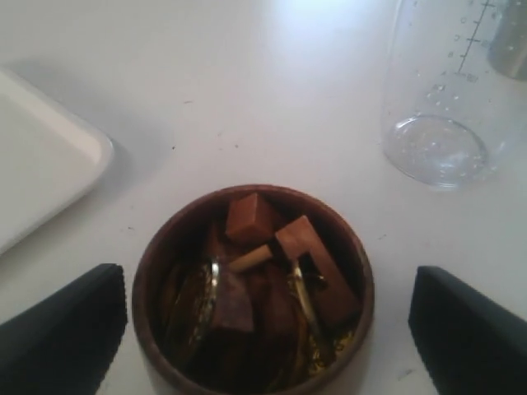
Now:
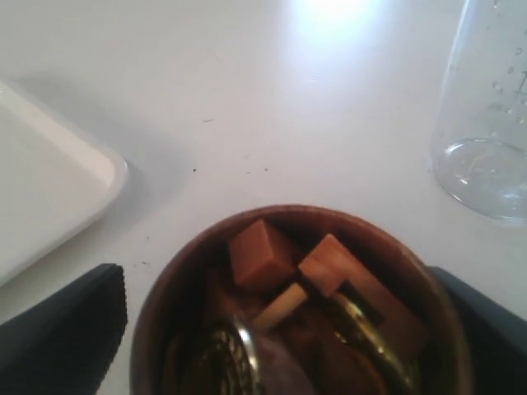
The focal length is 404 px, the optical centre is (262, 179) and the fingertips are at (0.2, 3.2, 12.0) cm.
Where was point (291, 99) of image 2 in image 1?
[265, 83]
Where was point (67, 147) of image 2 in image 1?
[58, 129]
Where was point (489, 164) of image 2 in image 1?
[430, 138]
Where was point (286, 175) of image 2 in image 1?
[255, 152]
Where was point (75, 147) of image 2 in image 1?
[66, 129]
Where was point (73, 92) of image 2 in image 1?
[63, 76]
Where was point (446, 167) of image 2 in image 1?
[392, 143]
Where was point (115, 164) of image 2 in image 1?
[102, 143]
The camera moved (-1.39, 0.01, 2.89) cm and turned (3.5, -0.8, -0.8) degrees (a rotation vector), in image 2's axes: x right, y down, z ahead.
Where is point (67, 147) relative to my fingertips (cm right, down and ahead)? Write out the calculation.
Same point in image 1: (58, 129)
Lens distortion: small
Corrected for the turn = (58, 129) rotated by (-3.5, 0.8, 0.8) degrees = (67, 151)
Disparity in y = 151 - 147 = 4 px, too small to triangulate
Estimated depth: about 21.6 cm
Right of the camera = (x - centre x) * depth / focal length = (67 - 262) * 21.6 / 404 = -10.4 cm
Down from the camera = (y - centre y) * depth / focal length = (147 - 179) * 21.6 / 404 = -1.7 cm
Offset = (right, down, depth) - fingertips = (-10.4, -1.7, 21.6) - (0.2, 3.2, 12.0) = (-10.6, -4.9, 9.6) cm
Between the fingers? no
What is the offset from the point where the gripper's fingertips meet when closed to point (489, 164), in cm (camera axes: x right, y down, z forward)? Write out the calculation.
Same point in image 1: (430, 138)
Lens distortion: small
Corrected for the turn = (430, 138) rotated by (-3.5, 0.8, 0.8) degrees = (436, 165)
Disparity in x = 436 - 489 = -53 px
Pixels from centre = 436 - 262 = 174 px
Depth = (focal length * move right - pixels from centre * move ahead) / disparity = (404 * (-1.39) - 174 * 2.89) / (-53) = (-561.56 - 502.86) / (-53) = -1064.42 / (-53) = 20.1 cm
Right of the camera = (x - centre x) * depth / focal length = (489 - 262) * 20.1 / 404 = 11.3 cm
Down from the camera = (y - centre y) * depth / focal length = (164 - 179) * 20.1 / 404 = -0.7 cm
Offset = (right, down, depth) - fingertips = (11.3, -0.7, 20.1) - (0.2, 3.2, 12.0) = (11.1, -3.9, 8.1) cm
Between the fingers? no
